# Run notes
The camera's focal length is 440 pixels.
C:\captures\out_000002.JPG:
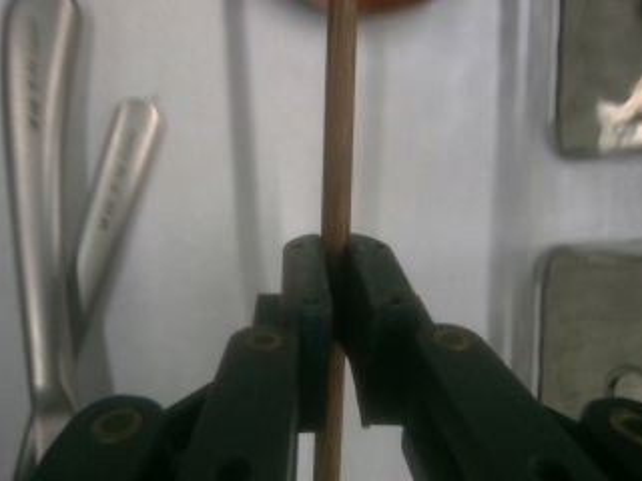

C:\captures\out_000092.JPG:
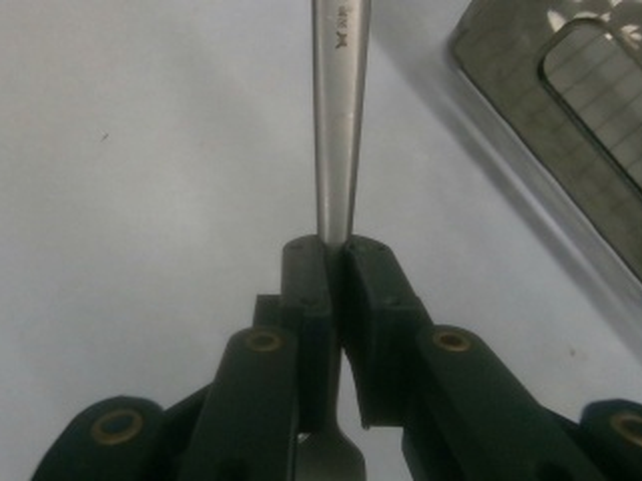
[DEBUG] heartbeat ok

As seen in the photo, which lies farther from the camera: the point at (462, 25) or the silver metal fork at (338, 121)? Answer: The point at (462, 25) lies farther out.
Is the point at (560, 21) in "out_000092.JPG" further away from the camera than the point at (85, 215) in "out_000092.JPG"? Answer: nope
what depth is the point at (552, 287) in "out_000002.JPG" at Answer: Somewhere near 16.4 cm.
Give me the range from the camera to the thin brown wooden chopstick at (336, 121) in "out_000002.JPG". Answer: The camera is 8.6 cm from the thin brown wooden chopstick at (336, 121) in "out_000002.JPG".
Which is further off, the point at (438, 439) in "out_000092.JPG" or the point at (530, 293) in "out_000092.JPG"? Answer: The point at (530, 293) in "out_000092.JPG" is deeper.
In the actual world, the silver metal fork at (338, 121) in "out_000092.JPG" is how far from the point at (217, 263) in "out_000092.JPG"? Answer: Best guess: 10.3 cm.
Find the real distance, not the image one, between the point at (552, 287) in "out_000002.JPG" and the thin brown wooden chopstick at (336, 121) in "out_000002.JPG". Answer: It comes to 12.0 cm.
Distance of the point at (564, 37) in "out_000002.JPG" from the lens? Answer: Its depth is about 15.7 cm.
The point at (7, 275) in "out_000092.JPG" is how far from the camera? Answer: That's 16.0 cm.
